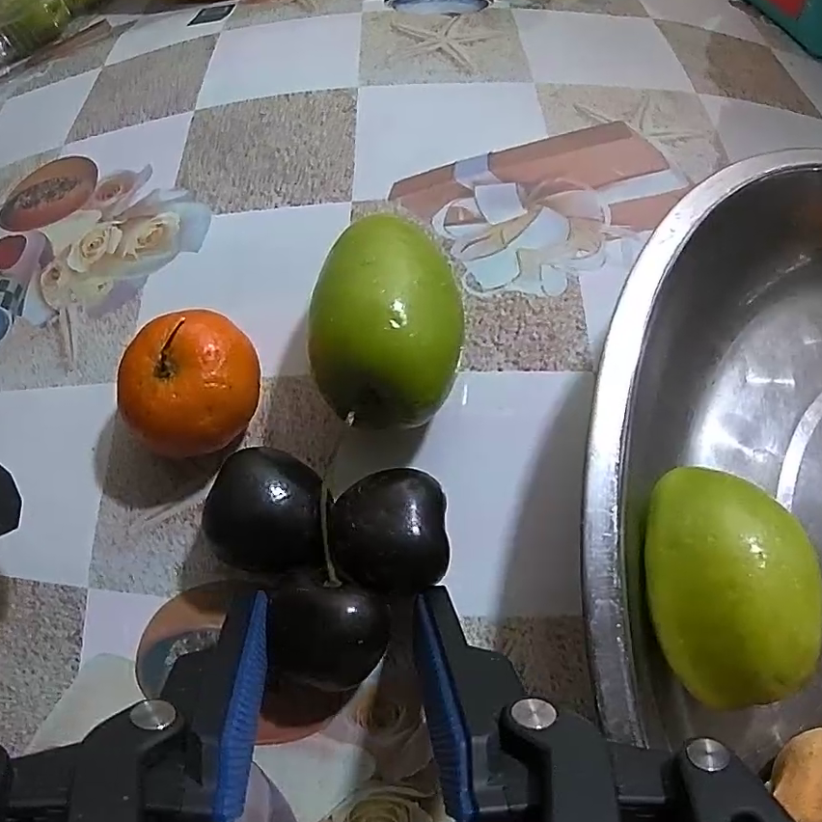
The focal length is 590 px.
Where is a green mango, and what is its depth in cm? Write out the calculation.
Location: (386, 320)
Edges: (307, 319), (465, 319)
Apparent size = 465 − 307 = 158 px
True size ≈ 3.5 cm
Depth = focal length × true size ÷ apparent size = 590 × 3.5 ÷ 158 = 13.1 cm
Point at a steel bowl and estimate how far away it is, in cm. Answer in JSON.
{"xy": [611, 388], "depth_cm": 10.7}
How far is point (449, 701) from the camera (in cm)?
8.4
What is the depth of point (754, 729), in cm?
10.4
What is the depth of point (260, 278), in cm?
17.1
